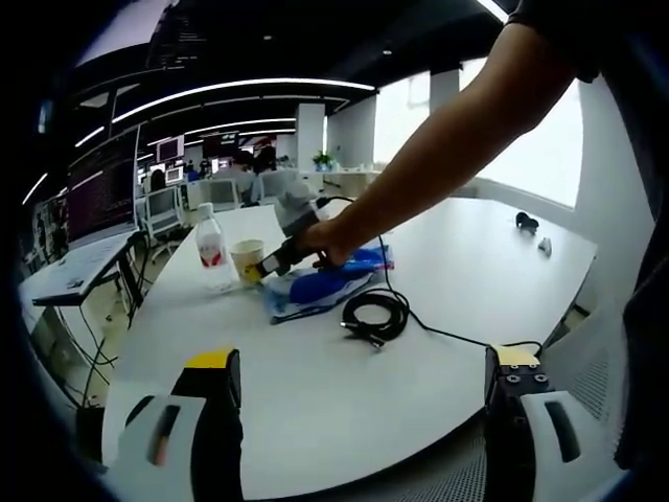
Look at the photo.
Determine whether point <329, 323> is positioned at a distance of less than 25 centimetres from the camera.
no
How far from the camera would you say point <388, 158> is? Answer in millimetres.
4128 millimetres
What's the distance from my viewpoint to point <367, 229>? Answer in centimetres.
29.1 centimetres
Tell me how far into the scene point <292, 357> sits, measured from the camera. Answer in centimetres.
27.1 centimetres
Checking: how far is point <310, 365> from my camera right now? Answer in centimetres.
26.2 centimetres
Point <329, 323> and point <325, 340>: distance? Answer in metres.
0.038 metres
